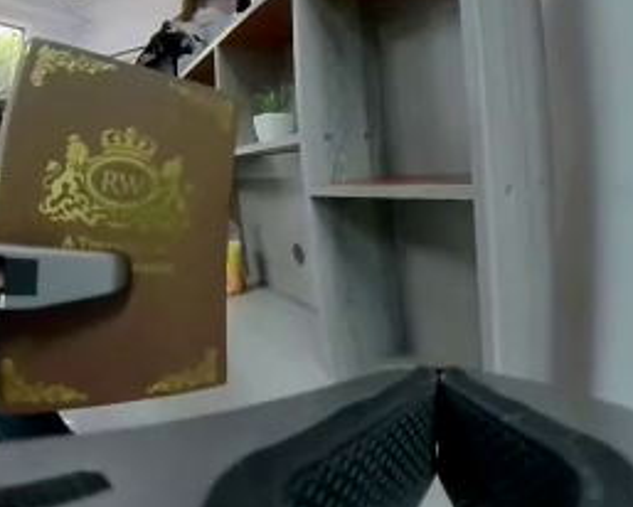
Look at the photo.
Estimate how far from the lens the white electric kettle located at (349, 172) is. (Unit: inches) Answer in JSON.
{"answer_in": null}

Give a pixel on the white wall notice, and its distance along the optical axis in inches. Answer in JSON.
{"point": null, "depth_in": null}

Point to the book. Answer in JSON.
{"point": [107, 222]}

